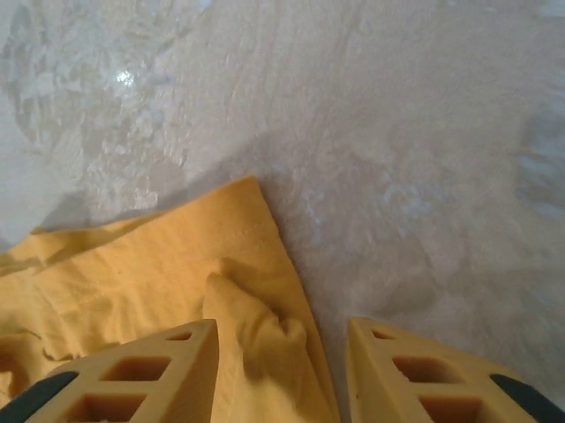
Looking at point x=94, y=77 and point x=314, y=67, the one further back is point x=94, y=77.
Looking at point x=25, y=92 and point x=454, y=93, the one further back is point x=25, y=92.
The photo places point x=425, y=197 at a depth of 9 cm.
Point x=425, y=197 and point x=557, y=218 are 3 cm apart.
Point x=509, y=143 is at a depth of 8 cm.
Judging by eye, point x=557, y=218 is 8 cm from the camera.
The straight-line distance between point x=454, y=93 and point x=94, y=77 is 16 cm.
